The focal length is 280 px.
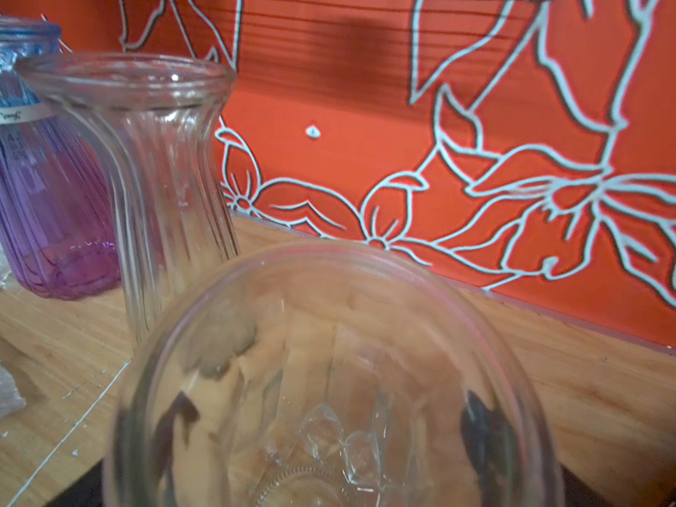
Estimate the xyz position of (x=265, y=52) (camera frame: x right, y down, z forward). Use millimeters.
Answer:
(-94, -242, 359)

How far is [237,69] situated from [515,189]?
38.5 centimetres

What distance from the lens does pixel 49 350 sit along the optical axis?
0.247 meters

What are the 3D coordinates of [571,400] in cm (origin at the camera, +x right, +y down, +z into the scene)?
(21.7, 12.7, 27.6)

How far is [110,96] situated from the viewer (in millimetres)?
118

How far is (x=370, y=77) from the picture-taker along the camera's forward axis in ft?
1.081

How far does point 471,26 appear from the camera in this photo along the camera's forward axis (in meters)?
0.274

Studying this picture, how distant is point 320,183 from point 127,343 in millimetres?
295

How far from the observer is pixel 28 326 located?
261mm

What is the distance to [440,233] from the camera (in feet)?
1.289

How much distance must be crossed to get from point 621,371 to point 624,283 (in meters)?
0.099

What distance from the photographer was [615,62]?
255 mm

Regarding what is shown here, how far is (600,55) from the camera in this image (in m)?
0.256

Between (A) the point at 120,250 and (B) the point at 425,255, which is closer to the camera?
(A) the point at 120,250

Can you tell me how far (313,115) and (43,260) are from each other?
13.10 inches

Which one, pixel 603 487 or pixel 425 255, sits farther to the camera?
pixel 425 255

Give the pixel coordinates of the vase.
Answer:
(325, 307)

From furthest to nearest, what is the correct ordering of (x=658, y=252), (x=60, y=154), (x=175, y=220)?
(x=658, y=252) > (x=60, y=154) > (x=175, y=220)
